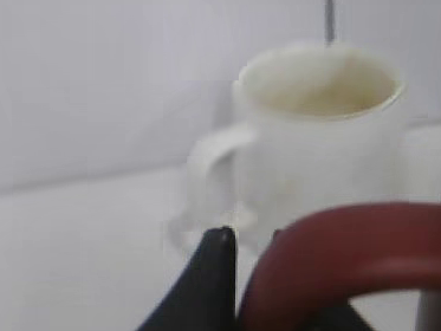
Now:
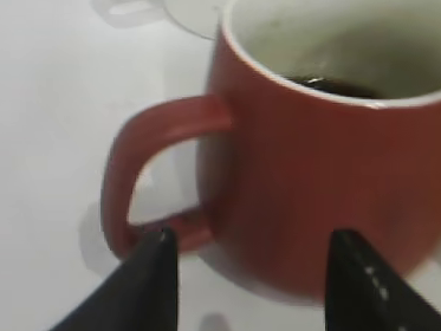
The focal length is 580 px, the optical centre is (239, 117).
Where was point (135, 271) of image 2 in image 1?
on the gripper
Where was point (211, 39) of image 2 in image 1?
hidden
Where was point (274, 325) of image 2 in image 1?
out of view
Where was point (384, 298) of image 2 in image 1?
on the gripper
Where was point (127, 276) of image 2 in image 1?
on the gripper
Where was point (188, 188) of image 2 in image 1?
out of view
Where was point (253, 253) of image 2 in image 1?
out of view
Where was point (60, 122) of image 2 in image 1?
out of view
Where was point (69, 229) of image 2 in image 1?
out of view
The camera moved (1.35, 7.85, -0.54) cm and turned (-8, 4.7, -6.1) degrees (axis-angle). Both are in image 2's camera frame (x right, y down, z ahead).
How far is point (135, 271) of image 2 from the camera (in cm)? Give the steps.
Same point in image 1: it moves with the camera, so can't triangulate
Depth by eye ~ 9.7 cm
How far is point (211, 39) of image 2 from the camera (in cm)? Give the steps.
Same point in image 1: hidden, so can't triangulate
Depth by eye ~ 31.5 cm
